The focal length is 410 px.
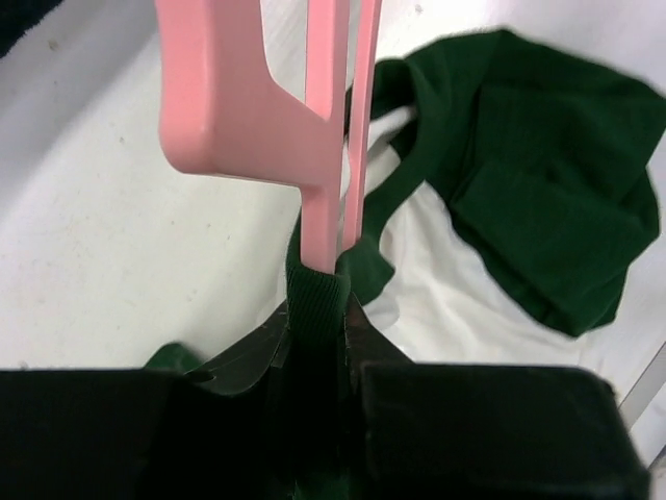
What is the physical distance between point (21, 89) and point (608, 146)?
1.399 feet

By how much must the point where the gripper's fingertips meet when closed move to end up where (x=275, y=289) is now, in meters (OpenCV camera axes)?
(-0.040, 0.011, 0.153)

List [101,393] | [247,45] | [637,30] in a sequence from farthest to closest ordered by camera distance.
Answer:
1. [637,30]
2. [247,45]
3. [101,393]

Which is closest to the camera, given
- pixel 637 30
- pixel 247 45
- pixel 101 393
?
pixel 101 393

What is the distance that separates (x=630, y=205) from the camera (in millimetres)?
284

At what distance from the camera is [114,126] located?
300 mm

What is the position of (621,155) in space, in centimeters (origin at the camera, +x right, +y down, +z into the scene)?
(19.4, -6.6, 27.2)

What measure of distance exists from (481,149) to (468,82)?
0.045 metres

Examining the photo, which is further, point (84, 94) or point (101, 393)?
point (84, 94)

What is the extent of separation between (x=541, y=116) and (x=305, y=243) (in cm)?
24.2

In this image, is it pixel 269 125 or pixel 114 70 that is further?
pixel 114 70

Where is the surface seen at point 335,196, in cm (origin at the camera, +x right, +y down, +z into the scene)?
(0.0, -1.4, 10.2)

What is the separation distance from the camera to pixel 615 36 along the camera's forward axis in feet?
0.896

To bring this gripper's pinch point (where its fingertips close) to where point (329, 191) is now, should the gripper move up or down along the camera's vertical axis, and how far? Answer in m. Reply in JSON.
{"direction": "up", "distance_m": 0.031}

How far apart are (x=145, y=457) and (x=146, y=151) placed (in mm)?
309

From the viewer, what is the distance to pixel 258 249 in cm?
30.2

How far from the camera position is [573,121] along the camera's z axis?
267 mm

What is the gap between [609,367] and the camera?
0.299 meters

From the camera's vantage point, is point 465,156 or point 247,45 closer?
point 247,45

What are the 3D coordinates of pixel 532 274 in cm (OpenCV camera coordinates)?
(13.9, 1.6, 28.6)

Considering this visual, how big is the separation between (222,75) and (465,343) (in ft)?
0.870

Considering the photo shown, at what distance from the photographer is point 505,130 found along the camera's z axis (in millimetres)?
275

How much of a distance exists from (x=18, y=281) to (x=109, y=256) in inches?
3.21

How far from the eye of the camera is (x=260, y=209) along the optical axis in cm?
30.0

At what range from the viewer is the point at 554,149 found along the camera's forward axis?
27.1 centimetres

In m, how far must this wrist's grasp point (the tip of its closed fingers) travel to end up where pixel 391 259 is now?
0.149

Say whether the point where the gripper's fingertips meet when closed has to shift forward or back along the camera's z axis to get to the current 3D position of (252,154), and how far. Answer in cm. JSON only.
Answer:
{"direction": "back", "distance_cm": 8.3}
